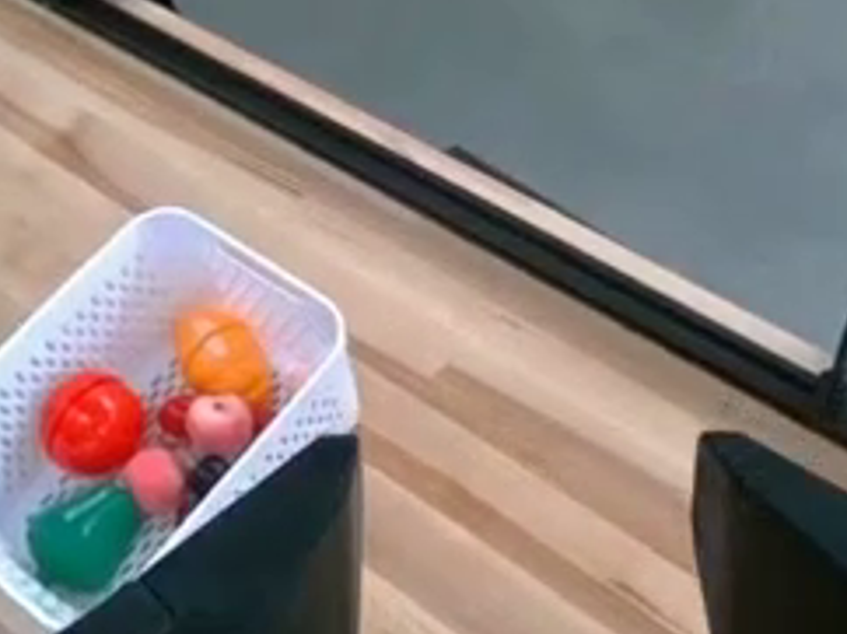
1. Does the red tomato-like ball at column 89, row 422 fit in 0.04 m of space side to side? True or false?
false
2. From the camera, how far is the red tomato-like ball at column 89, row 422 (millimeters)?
Roughly 585 mm from the viewpoint.
